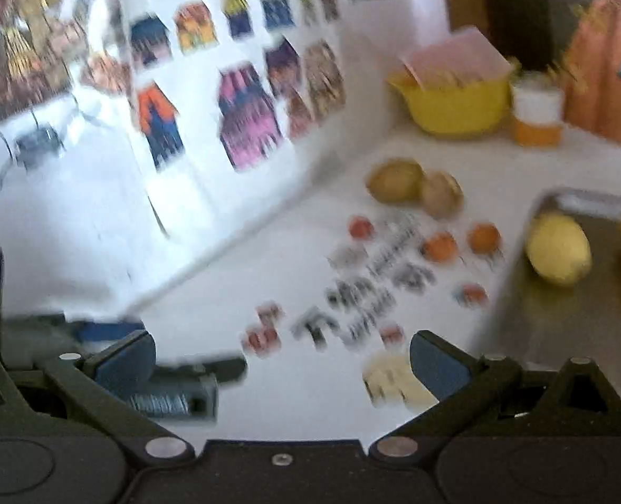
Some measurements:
- Nearer to camera: the tray at pixel [557, 340], or the surface at [464, 419]? Tell me briefly.
- the surface at [464, 419]
- Of the lemon at pixel [560, 248] and the surface at [168, 251], which one is farther from the camera? Tell me briefly.
- Farther: the surface at [168, 251]
- Would you say the surface at [343, 322] lies more than 0.23m from where the camera is? Reply YES or NO.
- YES
- Which of the surface at [218, 0] and the surface at [534, 0] is at the greater distance from the camera? Tell me briefly.
- The farther one is the surface at [534, 0].
- What distance separates the lemon at pixel [560, 248] from the tray at pixel [557, 340]? Tell me briefly.
- Close to 0.08m.
- Range to the surface at [363, 397]? Tell me briefly.
- Depth: 0.26m.
